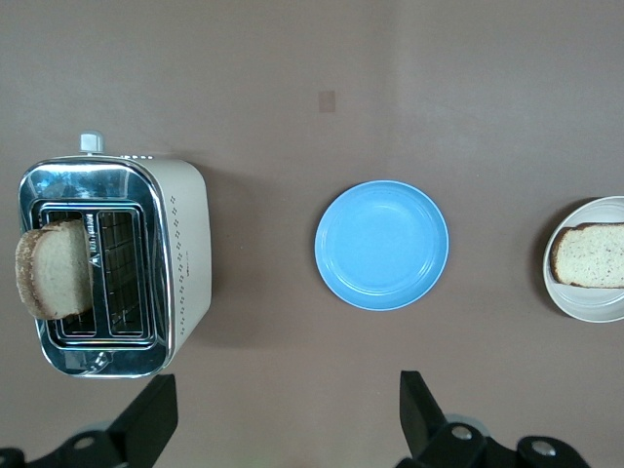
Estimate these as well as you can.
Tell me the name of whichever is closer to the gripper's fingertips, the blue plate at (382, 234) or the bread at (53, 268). The bread.
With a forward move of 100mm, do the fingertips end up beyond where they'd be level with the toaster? No.
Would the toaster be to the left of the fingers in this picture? Yes.
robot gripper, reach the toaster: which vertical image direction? Up.
